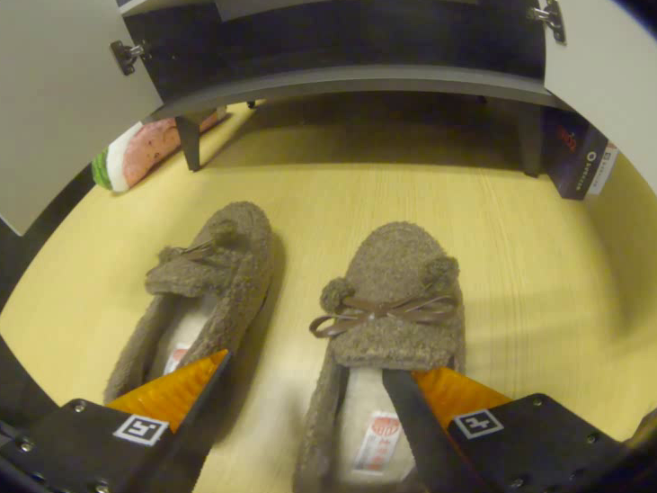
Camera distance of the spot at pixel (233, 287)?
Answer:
17.8 cm
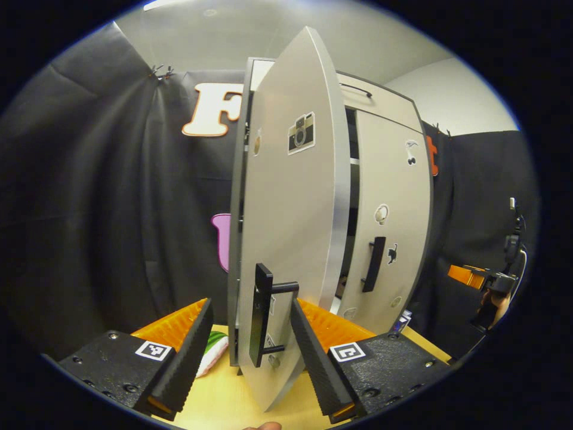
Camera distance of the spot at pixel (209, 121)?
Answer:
63.7 cm
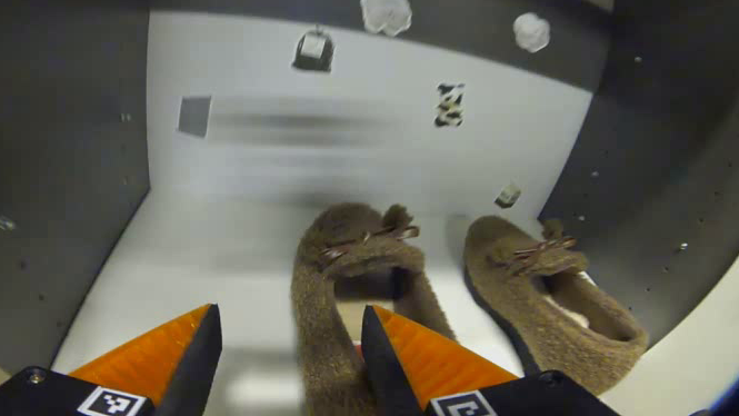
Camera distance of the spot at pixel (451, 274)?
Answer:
32.3 cm
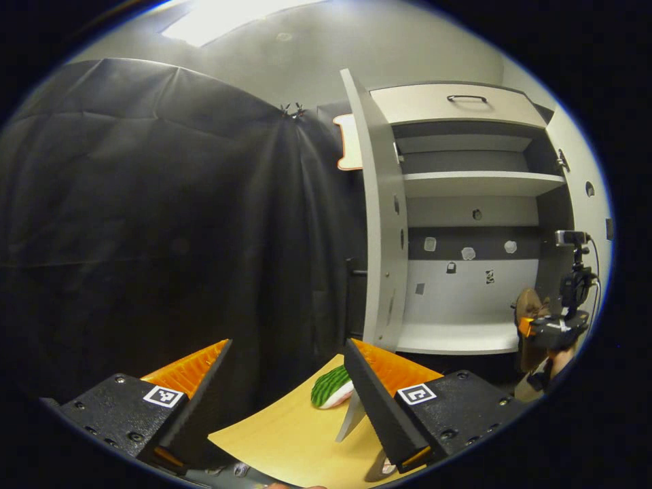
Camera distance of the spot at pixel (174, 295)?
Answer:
39.9 cm
